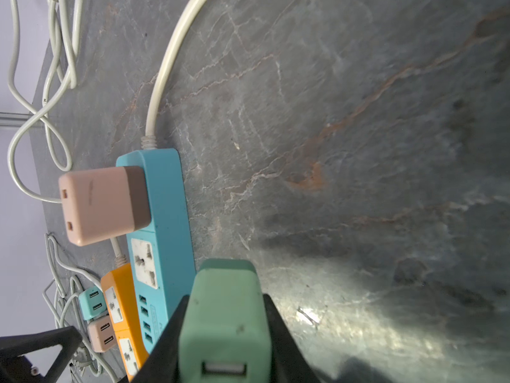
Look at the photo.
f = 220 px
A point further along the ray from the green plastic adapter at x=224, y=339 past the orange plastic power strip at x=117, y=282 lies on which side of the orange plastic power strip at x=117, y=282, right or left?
left
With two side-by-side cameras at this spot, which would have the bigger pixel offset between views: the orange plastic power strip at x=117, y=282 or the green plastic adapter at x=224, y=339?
the green plastic adapter
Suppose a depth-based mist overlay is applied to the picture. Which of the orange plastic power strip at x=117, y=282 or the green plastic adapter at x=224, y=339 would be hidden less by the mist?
the green plastic adapter
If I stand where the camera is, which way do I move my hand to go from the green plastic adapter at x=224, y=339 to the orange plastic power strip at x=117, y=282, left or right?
left
